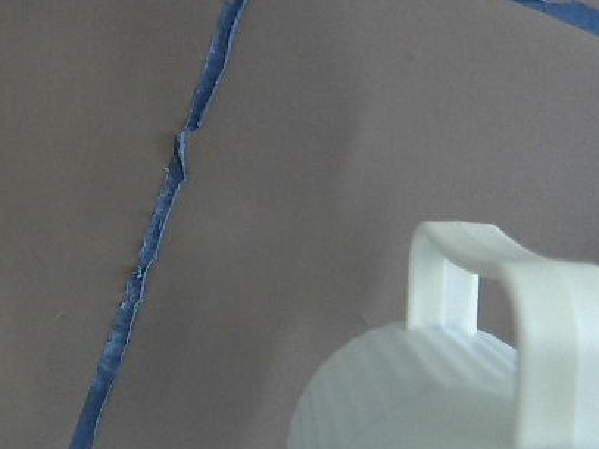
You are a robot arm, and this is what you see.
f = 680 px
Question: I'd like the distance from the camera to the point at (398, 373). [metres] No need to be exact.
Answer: 0.18

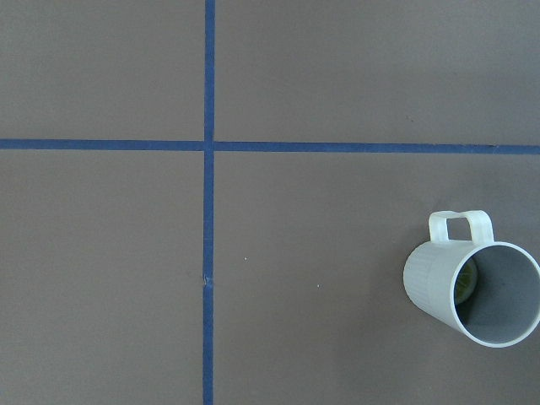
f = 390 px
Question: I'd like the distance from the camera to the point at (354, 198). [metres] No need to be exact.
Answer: 0.40

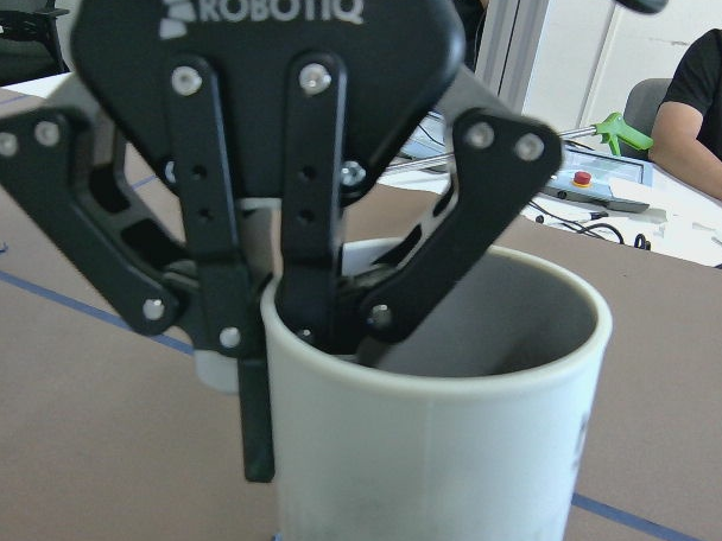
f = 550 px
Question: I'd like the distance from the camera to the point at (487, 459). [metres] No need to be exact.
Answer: 0.11

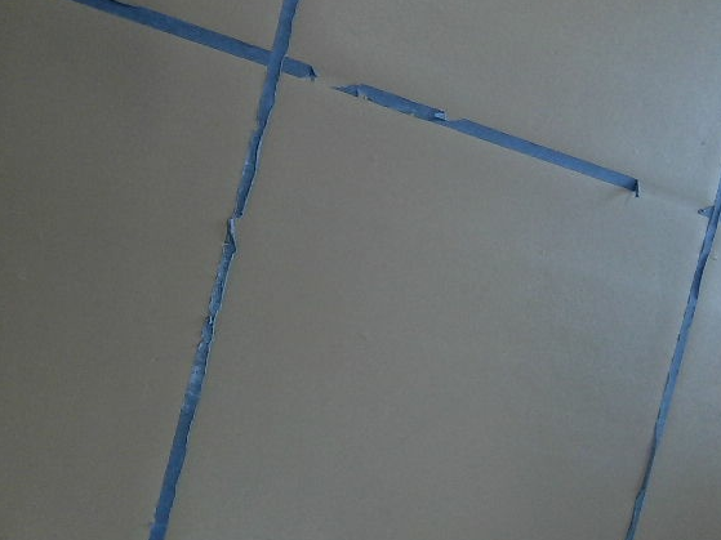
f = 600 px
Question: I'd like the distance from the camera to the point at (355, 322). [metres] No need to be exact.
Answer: 0.42

